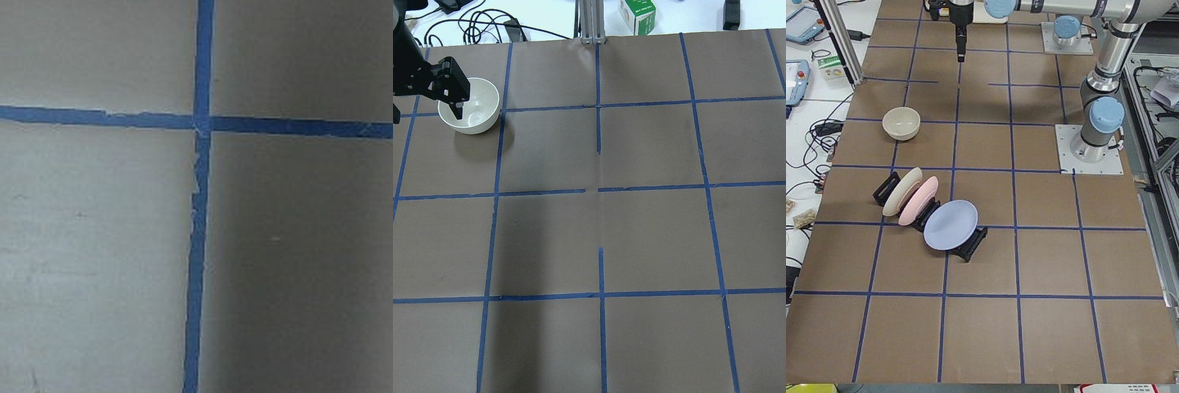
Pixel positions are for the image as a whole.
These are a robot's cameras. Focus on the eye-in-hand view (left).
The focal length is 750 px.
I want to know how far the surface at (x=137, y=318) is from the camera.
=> 20.1 in
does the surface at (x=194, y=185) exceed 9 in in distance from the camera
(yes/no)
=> yes
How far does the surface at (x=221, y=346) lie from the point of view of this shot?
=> 20.2 in
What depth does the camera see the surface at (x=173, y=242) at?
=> 19.6 in
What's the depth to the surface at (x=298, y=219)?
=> 19.5 in
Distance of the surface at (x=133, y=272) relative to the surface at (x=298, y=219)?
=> 4.5 in
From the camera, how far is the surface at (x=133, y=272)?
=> 19.8 in
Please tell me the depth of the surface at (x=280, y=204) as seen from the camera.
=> 19.4 in
